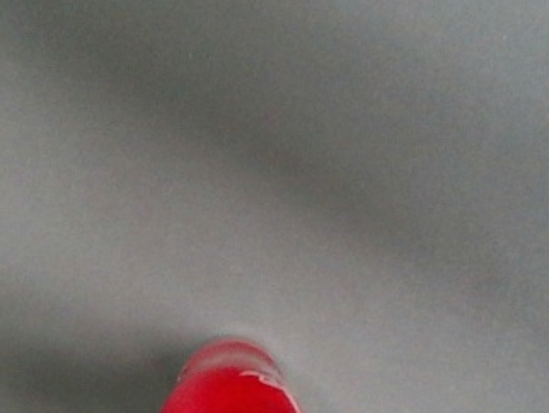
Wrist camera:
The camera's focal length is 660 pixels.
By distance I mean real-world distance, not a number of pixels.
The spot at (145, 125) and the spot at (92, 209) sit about 4.9 centimeters from each other.
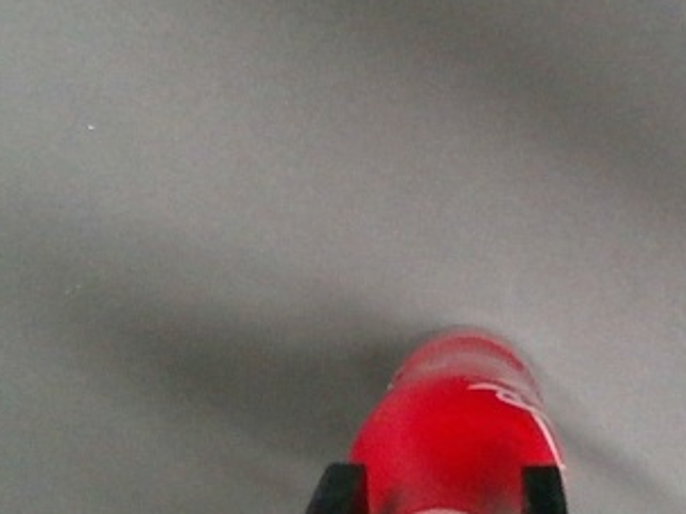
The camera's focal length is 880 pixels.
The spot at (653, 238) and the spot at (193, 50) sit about 17.4 centimeters from each other.
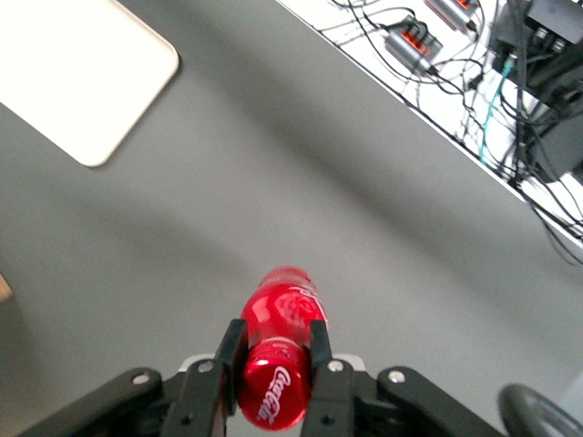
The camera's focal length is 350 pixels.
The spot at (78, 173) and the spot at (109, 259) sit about 16.6 centimeters from each other.
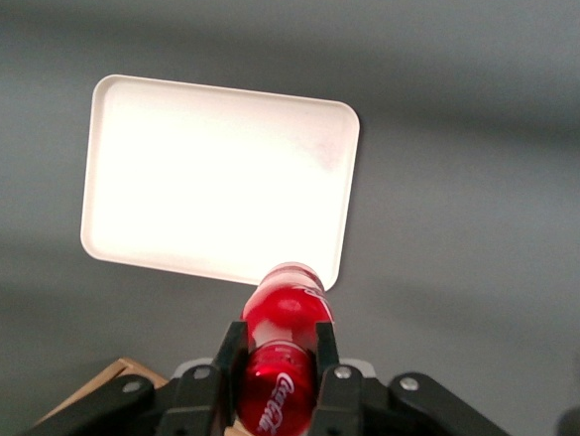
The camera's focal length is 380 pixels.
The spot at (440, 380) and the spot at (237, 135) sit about 45.2 centimeters from each other.
